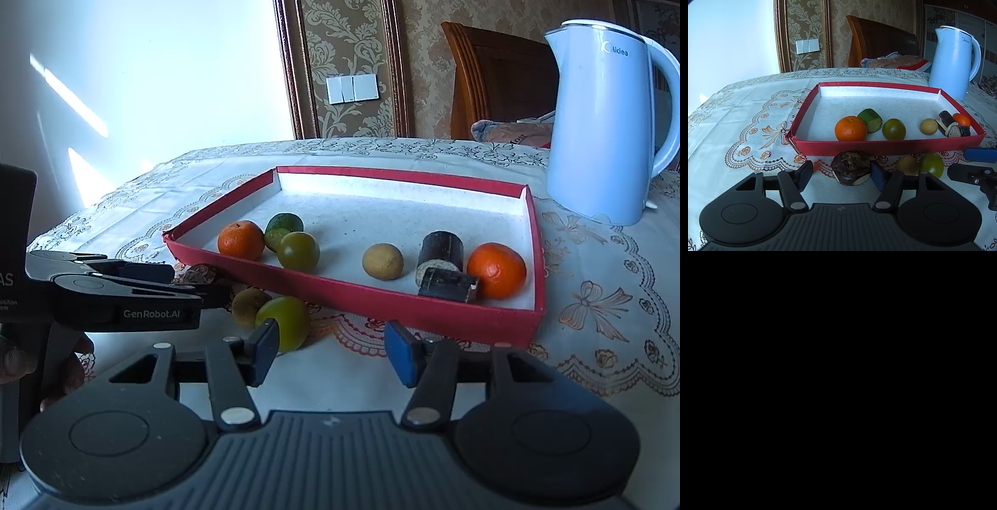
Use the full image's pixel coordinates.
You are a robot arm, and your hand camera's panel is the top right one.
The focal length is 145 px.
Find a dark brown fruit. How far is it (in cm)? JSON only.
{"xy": [851, 168], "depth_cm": 14.3}
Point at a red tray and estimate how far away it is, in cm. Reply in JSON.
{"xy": [891, 148], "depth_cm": 16.7}
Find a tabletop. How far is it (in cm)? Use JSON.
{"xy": [736, 123], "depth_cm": 25.5}
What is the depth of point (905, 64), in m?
1.180
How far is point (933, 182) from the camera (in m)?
0.073
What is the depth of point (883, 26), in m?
1.264
